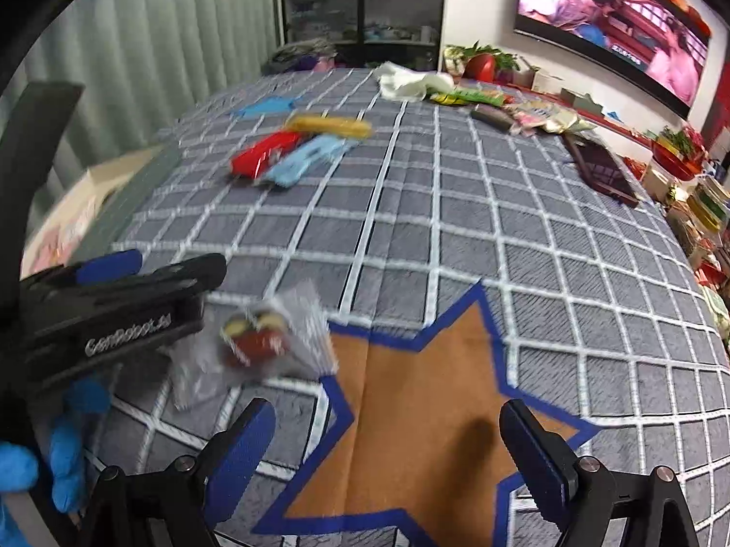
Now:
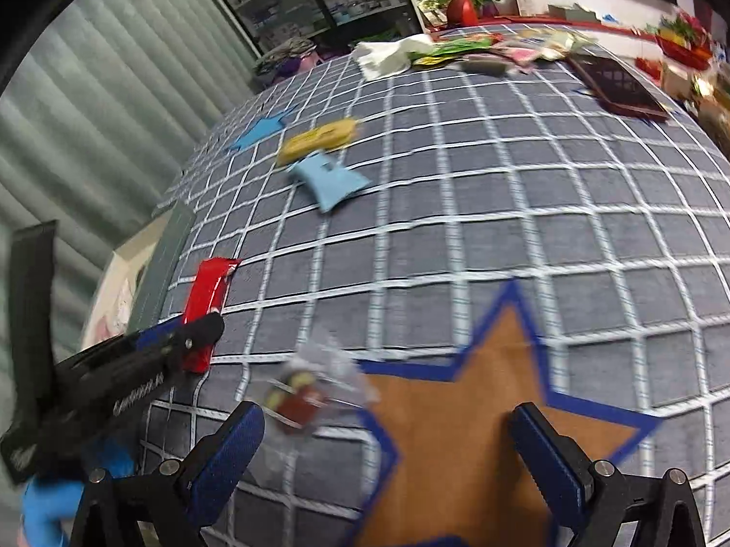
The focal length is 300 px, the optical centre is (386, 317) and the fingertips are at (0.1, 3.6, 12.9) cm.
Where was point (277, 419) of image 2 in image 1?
[230, 352]
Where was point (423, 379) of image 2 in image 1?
[387, 346]
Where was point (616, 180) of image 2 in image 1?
[580, 237]
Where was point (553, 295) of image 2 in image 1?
[512, 305]
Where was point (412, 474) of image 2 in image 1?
[362, 439]
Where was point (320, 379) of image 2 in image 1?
[287, 326]
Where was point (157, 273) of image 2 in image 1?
[128, 199]
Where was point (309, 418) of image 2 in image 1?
[263, 362]
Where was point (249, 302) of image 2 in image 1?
[220, 244]
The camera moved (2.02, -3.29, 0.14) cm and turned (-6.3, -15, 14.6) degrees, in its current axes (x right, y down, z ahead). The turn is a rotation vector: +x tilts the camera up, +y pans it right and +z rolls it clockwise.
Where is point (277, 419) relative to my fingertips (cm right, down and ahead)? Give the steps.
In image 1: (230, 352)
Lens distortion: noticeable, but triangulation still works here
Corrected for the turn = (230, 352) rotated by (6.3, 15, -14.6) degrees = (328, 342)
Disparity in y = 342 − 419 = -77 px
Pixels from centre = 342 − 317 = 25 px
Depth = (focal length × move down − pixels from centre × move ahead) / disparity = (300 × (-3.29) − 25 × 0.14) / (-77) = (-987 − 3.5) / (-77) = -990.5 / (-77) = 12.9 cm
Right of the camera ≈ -5.2 cm
Down from the camera ≈ 4.8 cm
From the fingertips = (right, down, depth) − fingertips = (-5.2, 4.8, 12.9) − (0.1, 3.6, 12.9) = (-5.3, 1.2, 0.0) cm
Between the fingers? no
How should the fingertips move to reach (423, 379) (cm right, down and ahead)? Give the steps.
In image 1: (387, 346)
Lens distortion: small
Corrected for the turn = (387, 346) rotated by (6.3, 15, -14.6) degrees = (470, 302)
Disparity in y = 302 − 379 = -77 px
Pixels from centre = 302 − 317 = -15 px
Depth = (focal length × move down − pixels from centre × move ahead) / disparity = (300 × (-3.29) − (-15) × 0.14) / (-77) = (-987 − (-2.1)) / (-77) = -984.9 / (-77) = 12.8 cm
Right of the camera = (x − centre x) × depth / focal length = (423 − 386) × 12.8 / 300 = 1.6 cm
Down from the camera = (y − centre y) × depth / focal length = (379 − 317) × 12.8 / 300 = 2.6 cm
From the fingertips = (right, down, depth) − fingertips = (1.6, 2.6, 12.8) − (0.1, 3.6, 12.9) = (1.5, -1.0, -0.1) cm
Between the fingers? yes
